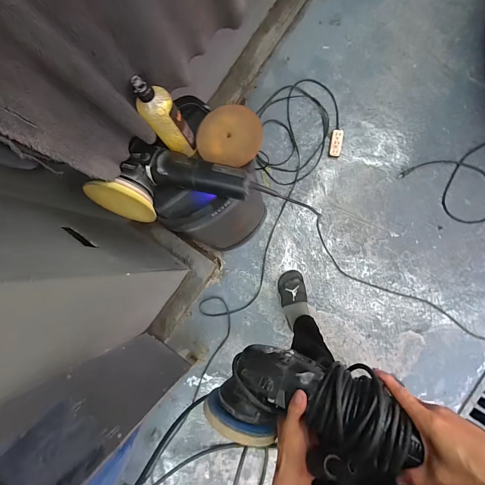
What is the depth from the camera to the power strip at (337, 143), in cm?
116.7
